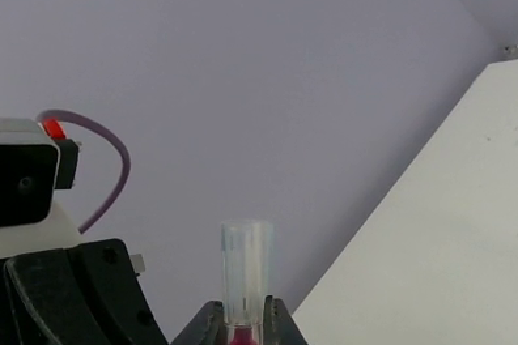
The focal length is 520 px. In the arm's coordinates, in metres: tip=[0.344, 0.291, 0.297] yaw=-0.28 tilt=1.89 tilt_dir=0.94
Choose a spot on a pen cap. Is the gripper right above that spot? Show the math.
Pen cap: at (245, 238)
Spot straight below the gripper: (246, 312)
Offset right in the image: about 0.016 m
Offset up in the image: about 0.003 m
Image right, in the arm's axes = (cos(yaw), sin(yaw)) = (cos(-0.28), sin(-0.28)) = (0.961, -0.276)
Image up, in the arm's axes = (-sin(yaw), cos(yaw)) = (0.276, 0.961)
Move = offset right * image right + offset up * image up = 0.016 * (0.961, -0.276) + 0.003 * (0.276, 0.961) = (0.016, -0.002) m
New position = tip + move = (0.344, 0.291) + (0.016, -0.002) = (0.360, 0.289) m
Distance to move = sqrt(0.016^2 + (-0.002)^2) = 0.016 m
Lined up (within 0.02 m)? 0.016 < 0.02, so yes
